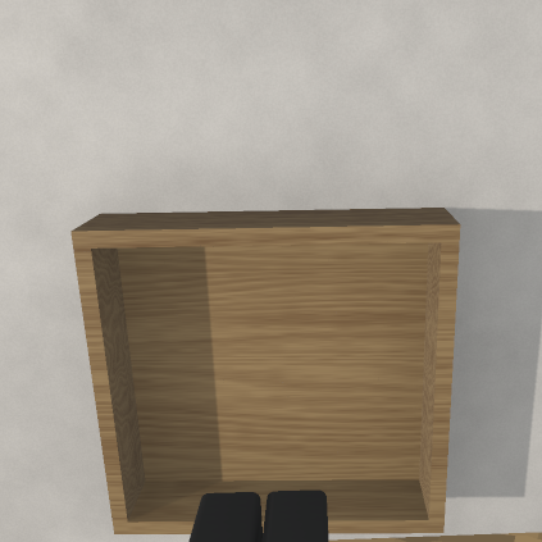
> From the wrist cam's point of view, where is the point at column 194, row 68 relative to the gripper's aim, horizontally and vertically (mm)? No need to be exact.
34 mm to the left, 89 mm up
> What's the spacing between the jaw tips and the tray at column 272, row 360 (mm)? No need to be exact.
150 mm
> Is the point at column 356, row 363 within 20 mm of the gripper's line of approach?
no
> What's the z-distance of the point at column 194, row 68 from the camera (mm)? No need to be exact.
229 mm
> How much more must the gripper move forward for its fingers to be level with the point at column 356, row 363 (mm)? No need to be exact.
147 mm
